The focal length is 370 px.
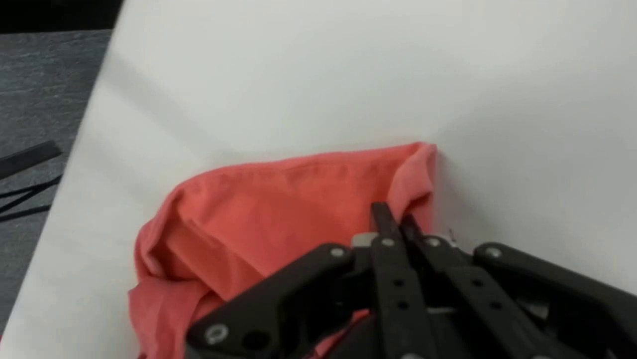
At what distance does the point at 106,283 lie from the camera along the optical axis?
28.5 cm

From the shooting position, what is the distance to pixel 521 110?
170mm

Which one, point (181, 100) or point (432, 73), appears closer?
point (432, 73)

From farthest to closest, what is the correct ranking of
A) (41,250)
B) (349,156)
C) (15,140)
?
(15,140) > (41,250) > (349,156)

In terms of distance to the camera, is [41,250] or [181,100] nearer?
[181,100]

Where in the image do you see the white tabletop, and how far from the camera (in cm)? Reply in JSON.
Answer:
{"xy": [278, 85], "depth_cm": 19.1}

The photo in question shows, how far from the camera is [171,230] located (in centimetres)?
23.2

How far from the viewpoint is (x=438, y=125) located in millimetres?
181

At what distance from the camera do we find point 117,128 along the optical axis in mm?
221

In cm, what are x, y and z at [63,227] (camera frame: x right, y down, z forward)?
(-18.6, 3.4, 26.6)

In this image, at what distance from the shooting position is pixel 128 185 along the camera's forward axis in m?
0.239

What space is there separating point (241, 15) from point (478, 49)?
0.369ft

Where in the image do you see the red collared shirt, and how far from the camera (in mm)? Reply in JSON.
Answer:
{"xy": [298, 210], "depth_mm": 211}

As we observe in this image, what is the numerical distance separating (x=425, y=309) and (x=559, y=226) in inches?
5.57

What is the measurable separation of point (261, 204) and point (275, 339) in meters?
0.131

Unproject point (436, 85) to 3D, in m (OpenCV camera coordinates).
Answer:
(0.055, -0.045, 0.172)

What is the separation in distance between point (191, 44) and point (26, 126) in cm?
136.3

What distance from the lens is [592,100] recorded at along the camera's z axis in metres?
0.162

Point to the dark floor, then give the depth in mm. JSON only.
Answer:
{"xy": [54, 99], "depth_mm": 1150}

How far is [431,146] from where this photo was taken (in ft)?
0.601
